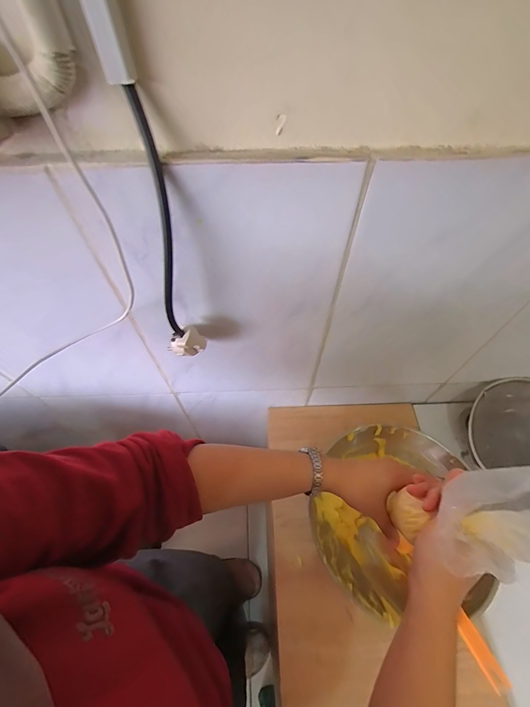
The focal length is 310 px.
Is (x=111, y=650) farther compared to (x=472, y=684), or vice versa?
(x=472, y=684)

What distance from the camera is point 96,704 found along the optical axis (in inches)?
6.82

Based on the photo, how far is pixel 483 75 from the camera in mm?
218

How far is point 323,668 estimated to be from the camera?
0.43m

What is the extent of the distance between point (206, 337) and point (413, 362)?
341 mm

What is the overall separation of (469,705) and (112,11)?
774mm

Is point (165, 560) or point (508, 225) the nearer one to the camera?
point (508, 225)

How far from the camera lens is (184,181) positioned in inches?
9.75

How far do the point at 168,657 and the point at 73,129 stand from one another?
0.39 m

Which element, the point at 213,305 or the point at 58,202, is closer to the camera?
the point at 58,202

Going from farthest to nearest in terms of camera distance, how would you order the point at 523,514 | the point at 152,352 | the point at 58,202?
the point at 152,352 → the point at 58,202 → the point at 523,514

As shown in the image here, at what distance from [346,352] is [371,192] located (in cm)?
25.2

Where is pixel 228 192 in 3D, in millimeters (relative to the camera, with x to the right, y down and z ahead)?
(-32, -138, 268)

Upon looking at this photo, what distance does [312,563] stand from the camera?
498 millimetres

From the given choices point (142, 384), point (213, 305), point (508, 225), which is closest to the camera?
point (508, 225)

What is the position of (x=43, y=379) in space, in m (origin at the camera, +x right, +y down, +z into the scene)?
(-0.372, 0.043, 0.522)

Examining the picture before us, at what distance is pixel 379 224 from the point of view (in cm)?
29.3

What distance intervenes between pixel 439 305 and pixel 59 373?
57.5cm

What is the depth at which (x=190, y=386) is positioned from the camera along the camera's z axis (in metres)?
0.56

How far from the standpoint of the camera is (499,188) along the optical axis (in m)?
0.27

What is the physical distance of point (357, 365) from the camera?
1.670 ft

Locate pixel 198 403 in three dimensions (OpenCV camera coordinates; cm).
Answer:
(-13.4, 10.1, 62.9)

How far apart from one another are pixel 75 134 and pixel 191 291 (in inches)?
6.64
